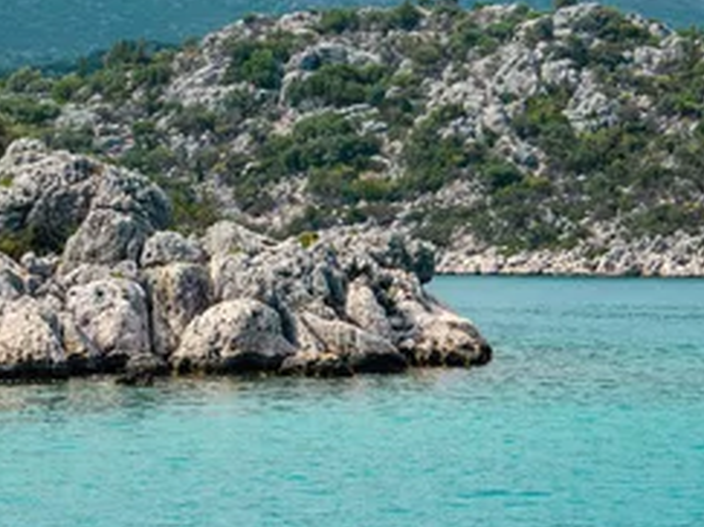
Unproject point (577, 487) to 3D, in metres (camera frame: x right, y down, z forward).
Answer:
(5.17, 5.13, 46.22)

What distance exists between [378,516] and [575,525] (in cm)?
415

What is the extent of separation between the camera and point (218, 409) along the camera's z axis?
58413 millimetres

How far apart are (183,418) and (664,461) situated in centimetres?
1410

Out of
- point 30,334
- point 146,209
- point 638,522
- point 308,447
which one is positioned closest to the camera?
point 638,522

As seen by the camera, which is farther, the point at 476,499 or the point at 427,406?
the point at 427,406

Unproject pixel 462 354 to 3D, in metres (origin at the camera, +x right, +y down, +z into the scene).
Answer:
(4.02, 3.32, 73.38)

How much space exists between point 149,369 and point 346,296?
366 inches

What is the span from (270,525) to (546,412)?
19786 millimetres

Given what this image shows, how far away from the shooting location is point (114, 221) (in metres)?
72.8

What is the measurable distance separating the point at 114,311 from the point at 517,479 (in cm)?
2264

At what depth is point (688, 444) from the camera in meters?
53.5

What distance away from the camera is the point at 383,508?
43538 mm

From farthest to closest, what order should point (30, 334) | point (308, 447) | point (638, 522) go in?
1. point (30, 334)
2. point (308, 447)
3. point (638, 522)

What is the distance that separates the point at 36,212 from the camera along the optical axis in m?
77.8

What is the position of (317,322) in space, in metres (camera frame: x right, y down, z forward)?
(-1.20, 2.04, 69.43)

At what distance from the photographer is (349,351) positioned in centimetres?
6867

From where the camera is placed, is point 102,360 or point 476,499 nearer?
point 476,499

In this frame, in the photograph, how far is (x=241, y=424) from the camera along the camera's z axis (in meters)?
55.6

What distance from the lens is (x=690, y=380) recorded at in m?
70.6

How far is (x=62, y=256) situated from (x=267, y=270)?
1020 centimetres

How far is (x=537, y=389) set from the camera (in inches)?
2607

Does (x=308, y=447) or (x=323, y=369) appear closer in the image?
(x=308, y=447)
